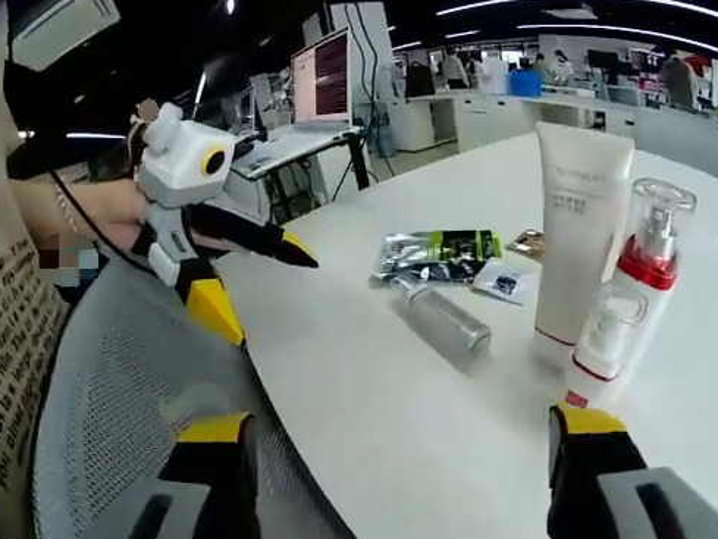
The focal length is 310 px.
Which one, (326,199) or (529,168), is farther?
(326,199)

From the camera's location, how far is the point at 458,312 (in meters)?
0.257

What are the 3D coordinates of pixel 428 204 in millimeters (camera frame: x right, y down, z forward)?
(120, -115, 530)

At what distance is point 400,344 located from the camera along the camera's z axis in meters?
0.282

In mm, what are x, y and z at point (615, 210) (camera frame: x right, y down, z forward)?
(142, -35, 127)

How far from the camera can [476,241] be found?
0.388m

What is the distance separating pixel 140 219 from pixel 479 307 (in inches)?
12.97

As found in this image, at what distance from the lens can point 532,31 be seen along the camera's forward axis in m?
3.348

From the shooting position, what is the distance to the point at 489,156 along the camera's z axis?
71.7cm

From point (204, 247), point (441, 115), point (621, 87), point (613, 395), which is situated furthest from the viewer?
point (441, 115)

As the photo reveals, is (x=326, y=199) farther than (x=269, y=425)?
Yes

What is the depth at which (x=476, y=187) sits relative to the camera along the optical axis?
0.553m

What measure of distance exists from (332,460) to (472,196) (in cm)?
48.4

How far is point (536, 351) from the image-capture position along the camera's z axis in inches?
8.94

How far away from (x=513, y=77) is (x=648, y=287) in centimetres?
298.1

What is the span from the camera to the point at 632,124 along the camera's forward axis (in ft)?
4.233

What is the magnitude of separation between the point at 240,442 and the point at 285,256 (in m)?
0.235
